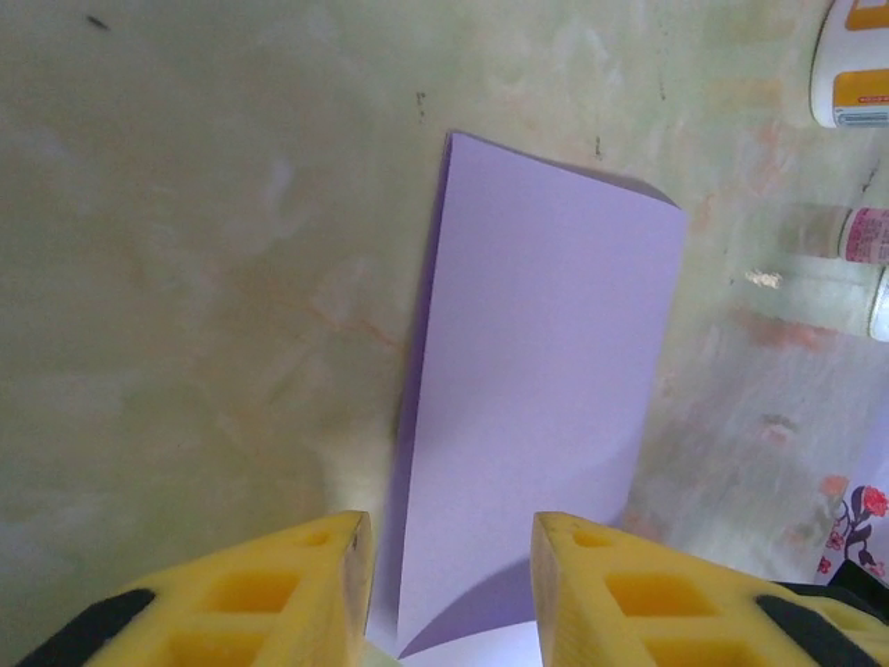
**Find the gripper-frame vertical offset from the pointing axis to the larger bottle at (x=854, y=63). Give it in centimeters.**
To line the gripper up with the larger bottle at (x=854, y=63) in its own frame, it must move 6.2 centimeters up.

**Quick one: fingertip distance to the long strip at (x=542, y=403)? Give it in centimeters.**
Straight-line range from the fingertips to the long strip at (x=542, y=403): 4.8 centimeters.

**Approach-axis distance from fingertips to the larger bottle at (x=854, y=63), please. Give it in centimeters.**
The remaining forward travel before the fingers are even with the larger bottle at (x=854, y=63) is 14.7 centimeters.

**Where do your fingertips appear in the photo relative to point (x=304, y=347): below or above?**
The fingertips appear below point (x=304, y=347) in the photo.

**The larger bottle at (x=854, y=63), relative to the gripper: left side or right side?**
To line up with the larger bottle at (x=854, y=63), the gripper must shift right.

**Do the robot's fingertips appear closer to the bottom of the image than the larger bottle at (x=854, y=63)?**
Yes.

